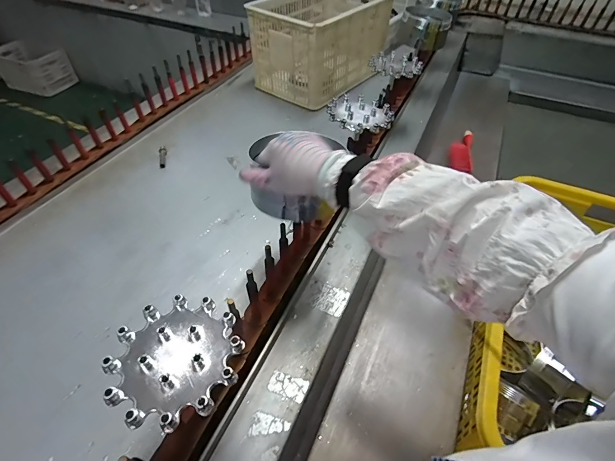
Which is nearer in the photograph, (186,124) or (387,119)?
(387,119)

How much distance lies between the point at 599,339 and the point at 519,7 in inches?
75.10

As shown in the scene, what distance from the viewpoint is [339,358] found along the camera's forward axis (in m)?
0.744

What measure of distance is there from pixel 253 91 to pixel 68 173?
2.153 ft

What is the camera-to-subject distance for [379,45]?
1.264 meters

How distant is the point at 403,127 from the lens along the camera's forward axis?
41.97 inches

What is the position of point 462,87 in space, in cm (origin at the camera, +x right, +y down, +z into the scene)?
(71.2, -66.0, 155.6)

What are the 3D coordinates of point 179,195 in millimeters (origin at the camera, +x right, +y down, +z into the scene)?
(-320, -88, 846)

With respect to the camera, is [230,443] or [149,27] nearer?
[230,443]

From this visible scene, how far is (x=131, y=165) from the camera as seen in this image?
895mm

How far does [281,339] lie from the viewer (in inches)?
23.40

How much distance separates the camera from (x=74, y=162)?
865 millimetres

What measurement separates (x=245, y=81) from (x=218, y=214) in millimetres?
692

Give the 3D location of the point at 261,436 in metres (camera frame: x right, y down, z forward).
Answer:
(-0.067, 0.300, 0.492)

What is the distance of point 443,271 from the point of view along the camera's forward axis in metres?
0.357

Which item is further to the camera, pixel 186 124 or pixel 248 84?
pixel 248 84

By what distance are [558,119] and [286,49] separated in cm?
115.9

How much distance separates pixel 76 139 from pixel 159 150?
19.3 cm

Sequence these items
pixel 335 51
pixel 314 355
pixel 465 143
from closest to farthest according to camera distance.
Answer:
pixel 314 355, pixel 335 51, pixel 465 143

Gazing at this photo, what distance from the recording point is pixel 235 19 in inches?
89.68

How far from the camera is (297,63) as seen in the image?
1.068 metres

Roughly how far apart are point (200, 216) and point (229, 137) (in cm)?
35.8

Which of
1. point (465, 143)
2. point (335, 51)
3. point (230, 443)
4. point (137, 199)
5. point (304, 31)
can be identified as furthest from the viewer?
point (465, 143)
